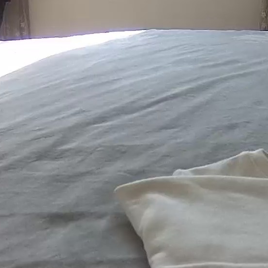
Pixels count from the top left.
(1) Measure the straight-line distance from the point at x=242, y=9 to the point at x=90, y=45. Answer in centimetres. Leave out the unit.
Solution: 151.1
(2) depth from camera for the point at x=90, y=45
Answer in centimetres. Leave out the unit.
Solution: 113.3
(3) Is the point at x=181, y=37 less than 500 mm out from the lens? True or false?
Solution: false
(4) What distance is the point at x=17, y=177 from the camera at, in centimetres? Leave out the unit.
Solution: 33.7
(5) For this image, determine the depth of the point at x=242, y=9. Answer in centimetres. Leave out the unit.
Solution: 226.1
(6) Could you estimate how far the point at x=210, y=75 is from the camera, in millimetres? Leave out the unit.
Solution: 641
